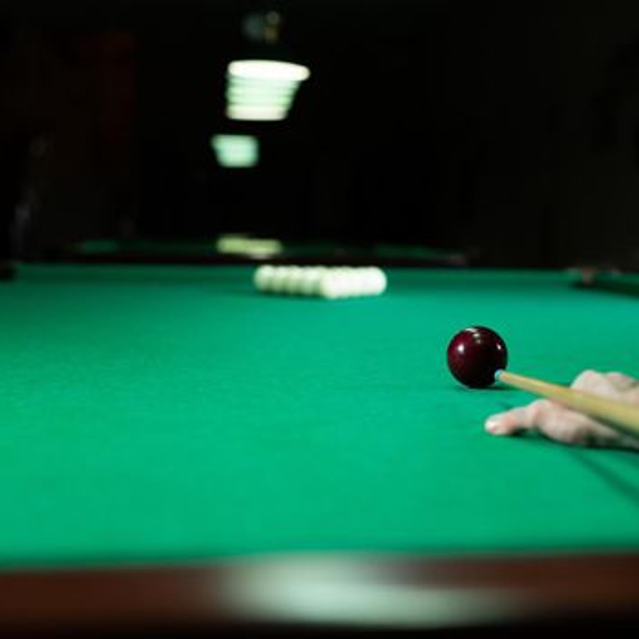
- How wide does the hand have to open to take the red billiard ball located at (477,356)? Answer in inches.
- Roughly 2.6 in.
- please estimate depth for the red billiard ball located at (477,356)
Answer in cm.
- Estimated at 189.7 cm.
